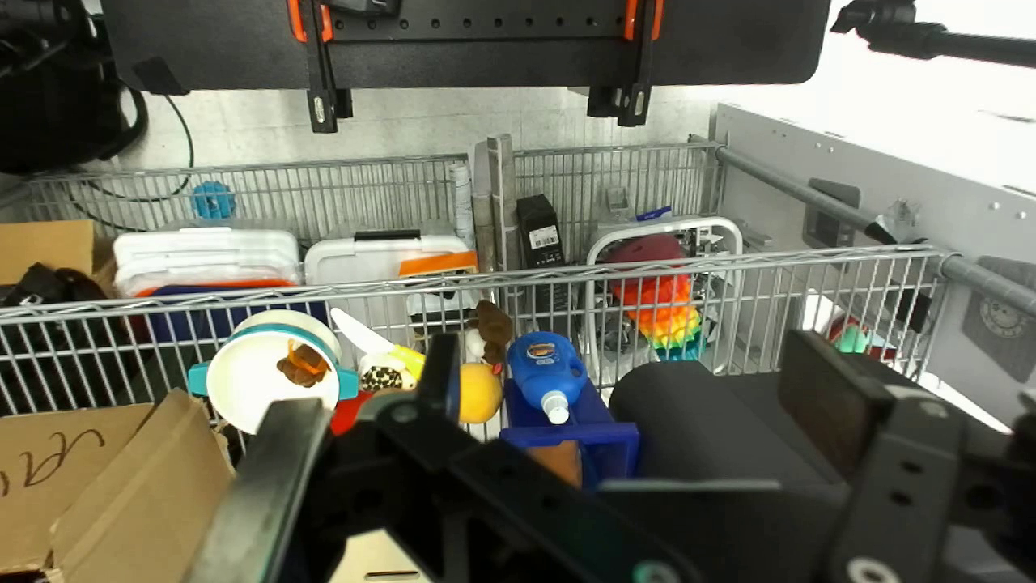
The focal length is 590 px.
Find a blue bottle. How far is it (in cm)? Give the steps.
Position in the image: (548, 371)
Opposite edges: (520, 391), (579, 360)
Apparent size = sqrt((579 - 520)^2 + (391 - 360)^2) = 67 px
Physical size: about 7.0 cm
Depth = focal length * physical size / apparent size = 590 * 7.0 / 67 = 61.6 cm
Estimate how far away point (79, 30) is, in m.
1.03
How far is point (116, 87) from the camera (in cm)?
113.5
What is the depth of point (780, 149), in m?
1.03
